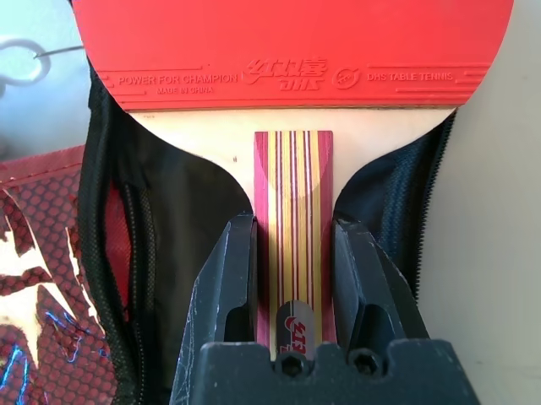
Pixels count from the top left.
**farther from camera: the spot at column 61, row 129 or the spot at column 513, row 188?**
The spot at column 61, row 129.

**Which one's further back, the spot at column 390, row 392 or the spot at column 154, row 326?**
The spot at column 154, row 326.

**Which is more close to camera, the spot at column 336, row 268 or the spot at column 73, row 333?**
The spot at column 336, row 268.

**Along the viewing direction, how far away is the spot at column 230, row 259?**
8.7 cm.

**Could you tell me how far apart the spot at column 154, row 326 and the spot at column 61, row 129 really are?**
11.6 cm.

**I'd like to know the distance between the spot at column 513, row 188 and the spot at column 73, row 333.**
20.6 cm.

